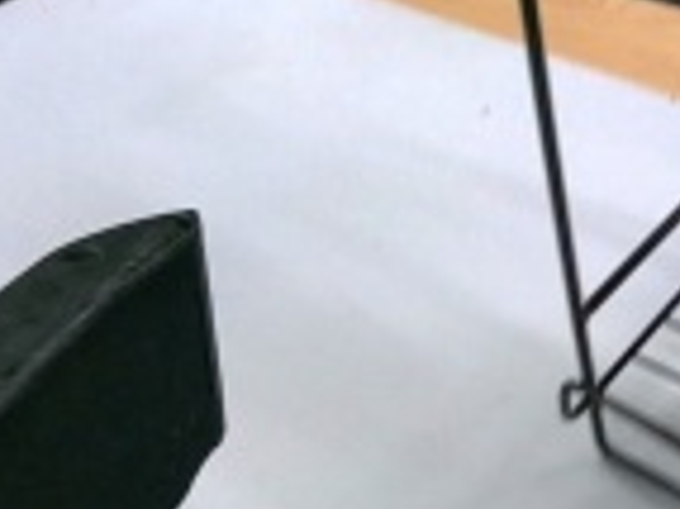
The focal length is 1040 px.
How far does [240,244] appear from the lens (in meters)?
0.46

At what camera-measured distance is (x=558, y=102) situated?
0.48 metres

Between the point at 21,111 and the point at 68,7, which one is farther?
the point at 68,7

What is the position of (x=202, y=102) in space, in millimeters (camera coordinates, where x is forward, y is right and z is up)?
(550, -66, 78)

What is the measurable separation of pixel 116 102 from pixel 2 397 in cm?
51.2

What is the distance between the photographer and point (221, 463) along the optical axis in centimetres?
37.4

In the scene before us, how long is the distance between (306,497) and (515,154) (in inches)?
7.15

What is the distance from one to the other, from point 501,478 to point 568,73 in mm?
230

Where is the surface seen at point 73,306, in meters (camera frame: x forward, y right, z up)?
(0.081, -0.018, -0.003)

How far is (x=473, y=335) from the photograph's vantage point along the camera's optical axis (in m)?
0.39

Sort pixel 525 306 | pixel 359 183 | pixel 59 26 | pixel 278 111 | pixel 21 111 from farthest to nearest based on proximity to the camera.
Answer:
pixel 59 26 > pixel 21 111 > pixel 278 111 > pixel 359 183 > pixel 525 306

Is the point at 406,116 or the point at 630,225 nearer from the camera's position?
the point at 630,225

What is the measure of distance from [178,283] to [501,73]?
0.43 meters

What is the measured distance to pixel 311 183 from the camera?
0.48m

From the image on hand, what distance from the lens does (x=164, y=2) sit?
2.100ft

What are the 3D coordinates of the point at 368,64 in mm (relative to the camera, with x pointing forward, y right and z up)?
(541, 16, 98)

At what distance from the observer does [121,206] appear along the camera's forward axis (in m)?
0.50

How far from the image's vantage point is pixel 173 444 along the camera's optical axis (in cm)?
9.2

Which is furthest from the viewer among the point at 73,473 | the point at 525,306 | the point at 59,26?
the point at 59,26

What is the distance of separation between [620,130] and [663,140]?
0.84 inches

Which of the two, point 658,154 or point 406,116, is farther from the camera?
point 406,116

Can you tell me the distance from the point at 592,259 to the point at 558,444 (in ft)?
0.29

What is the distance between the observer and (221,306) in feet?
1.42
